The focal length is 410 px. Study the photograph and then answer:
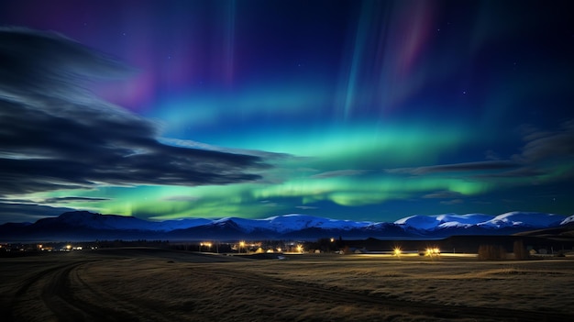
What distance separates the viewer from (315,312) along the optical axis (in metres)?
32.3

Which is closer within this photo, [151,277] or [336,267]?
[151,277]

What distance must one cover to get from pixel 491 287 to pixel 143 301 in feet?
115

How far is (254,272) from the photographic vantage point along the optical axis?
63.7 meters

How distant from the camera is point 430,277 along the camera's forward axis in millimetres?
49250

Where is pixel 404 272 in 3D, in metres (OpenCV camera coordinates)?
(17.01, 16.02, 58.62)

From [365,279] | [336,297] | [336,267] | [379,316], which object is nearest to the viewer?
[379,316]

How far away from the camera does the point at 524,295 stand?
34438mm

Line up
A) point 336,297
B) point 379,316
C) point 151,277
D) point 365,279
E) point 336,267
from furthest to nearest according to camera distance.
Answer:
1. point 336,267
2. point 151,277
3. point 365,279
4. point 336,297
5. point 379,316

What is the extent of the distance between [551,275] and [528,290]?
549 inches

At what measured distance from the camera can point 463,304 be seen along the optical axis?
106 feet

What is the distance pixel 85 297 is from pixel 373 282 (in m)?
32.0

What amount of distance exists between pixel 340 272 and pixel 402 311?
99.7ft

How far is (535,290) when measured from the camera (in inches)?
1437

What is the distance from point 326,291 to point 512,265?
138 ft

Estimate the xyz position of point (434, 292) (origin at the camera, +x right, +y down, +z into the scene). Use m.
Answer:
(13.91, 12.39, 38.38)

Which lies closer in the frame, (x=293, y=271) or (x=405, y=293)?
(x=405, y=293)

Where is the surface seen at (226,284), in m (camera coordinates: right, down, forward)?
(-7.14, 14.72, 48.28)

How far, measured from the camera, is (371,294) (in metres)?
39.4

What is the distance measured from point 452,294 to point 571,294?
9.32m

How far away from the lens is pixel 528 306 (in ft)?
99.2

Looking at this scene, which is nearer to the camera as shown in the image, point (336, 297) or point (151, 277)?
point (336, 297)

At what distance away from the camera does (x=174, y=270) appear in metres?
68.4
